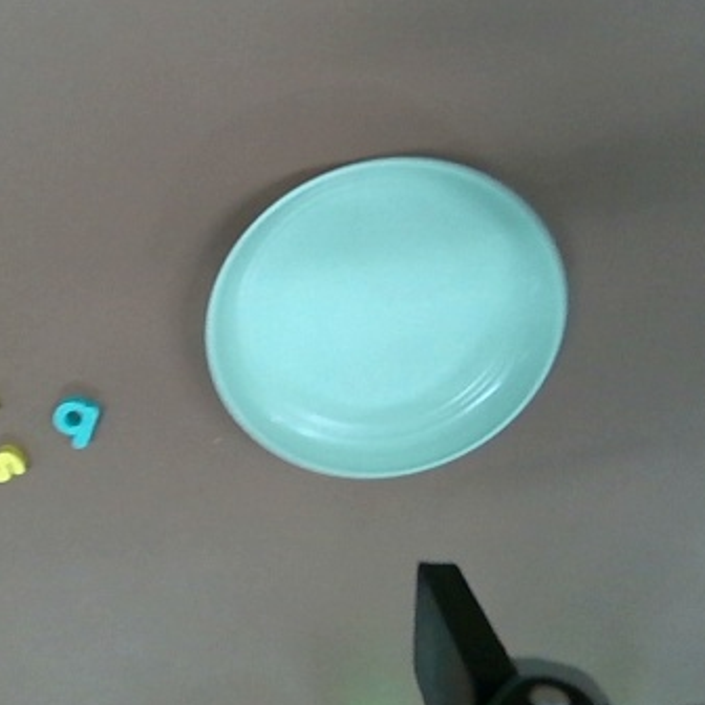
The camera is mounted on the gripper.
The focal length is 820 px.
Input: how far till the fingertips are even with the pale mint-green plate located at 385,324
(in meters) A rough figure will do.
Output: 0.31
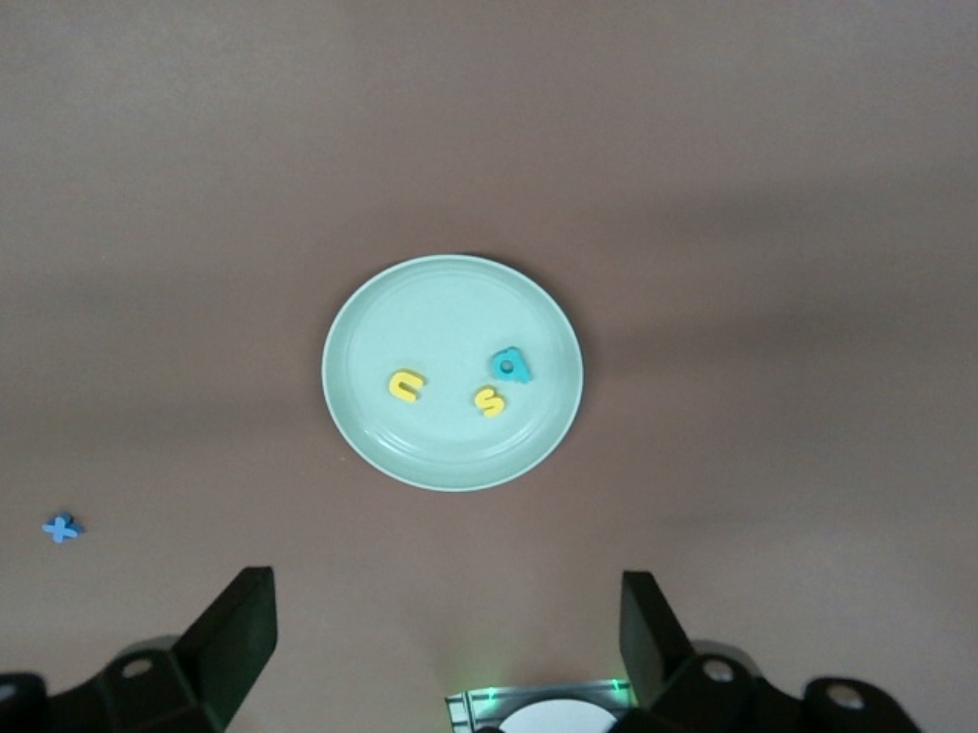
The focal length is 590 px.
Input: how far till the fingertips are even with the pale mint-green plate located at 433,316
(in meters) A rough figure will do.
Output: 0.30
